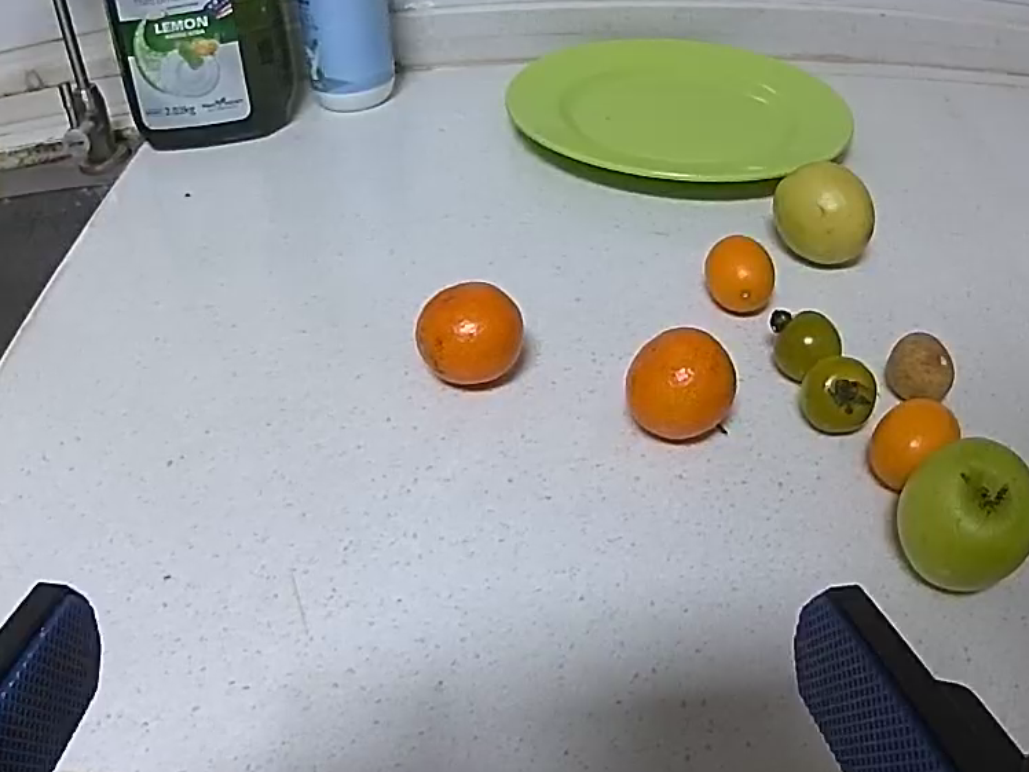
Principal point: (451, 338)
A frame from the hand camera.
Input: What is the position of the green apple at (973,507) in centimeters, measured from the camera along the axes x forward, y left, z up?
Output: (21.6, -15.9, -4.7)
